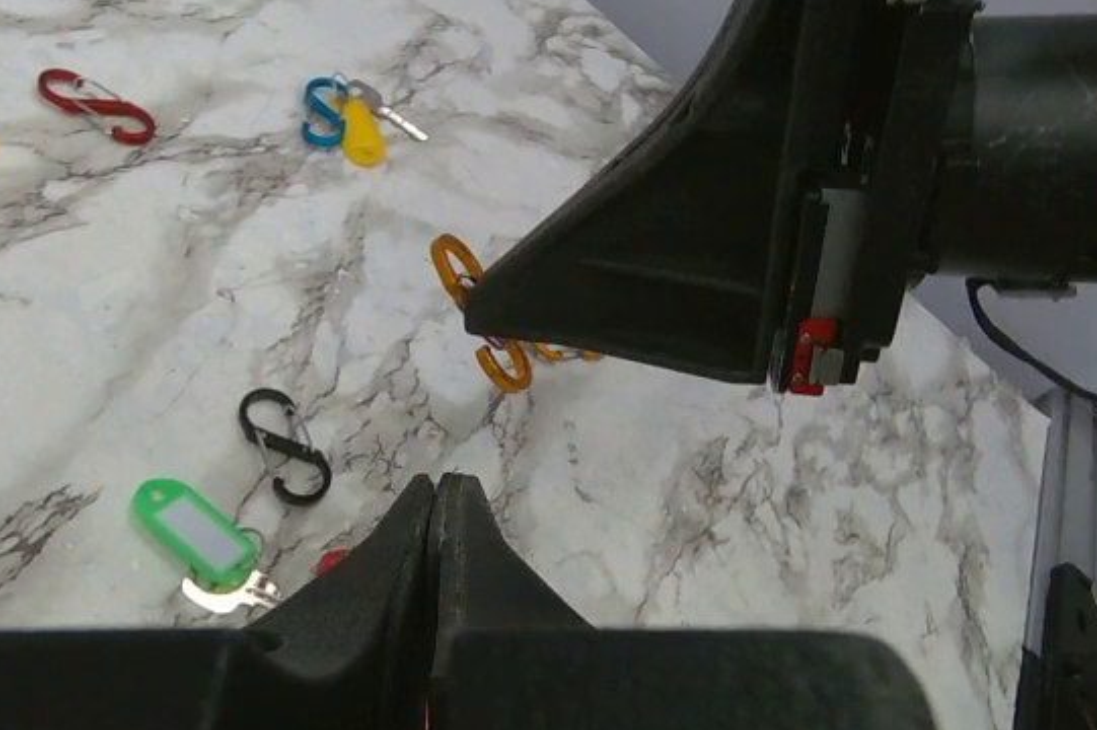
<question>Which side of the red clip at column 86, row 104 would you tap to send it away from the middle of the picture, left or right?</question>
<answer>right</answer>
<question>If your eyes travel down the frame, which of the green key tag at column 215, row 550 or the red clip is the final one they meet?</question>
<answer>the green key tag</answer>
